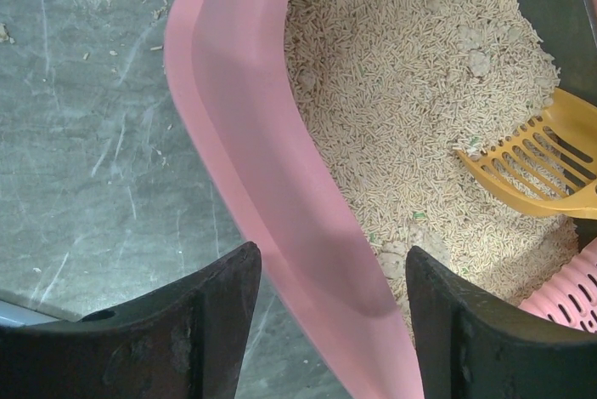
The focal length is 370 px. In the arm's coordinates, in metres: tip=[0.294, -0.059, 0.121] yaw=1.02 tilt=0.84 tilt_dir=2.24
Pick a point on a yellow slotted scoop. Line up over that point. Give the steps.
Yellow slotted scoop: at (571, 151)
Going straight down, the gripper lands at: (331, 249)
Gap right in the picture ≈ 0.218 m
Gap up in the picture ≈ 0.047 m
Picture right, in the arm's axes = (cos(yaw), sin(yaw)) = (cos(1.02), sin(1.02)) = (0.523, 0.852)
Picture up, in the arm's axes = (-sin(yaw), cos(yaw)) = (-0.852, 0.523)
Move = gap right × picture right + gap up × picture up = 0.218 × (0.523, 0.852) + 0.047 × (-0.852, 0.523) = (0.074, 0.210) m
Goal = tip + move = (0.294, -0.059) + (0.074, 0.210) = (0.368, 0.151) m
Distance to move = √(0.074² + 0.210²) = 0.223 m
Already lined up (within 0.02 m)? 0.223 ≥ 0.02, so no
